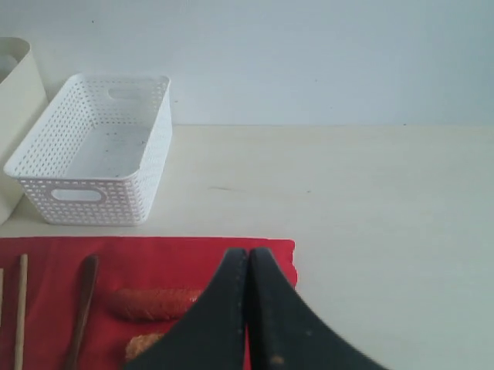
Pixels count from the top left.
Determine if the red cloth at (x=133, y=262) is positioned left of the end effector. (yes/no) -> yes
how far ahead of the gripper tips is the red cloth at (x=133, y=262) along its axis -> Something like 25 centimetres.
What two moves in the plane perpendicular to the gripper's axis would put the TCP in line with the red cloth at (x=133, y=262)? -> Move the gripper 12 centimetres to the left and 17 centimetres down.
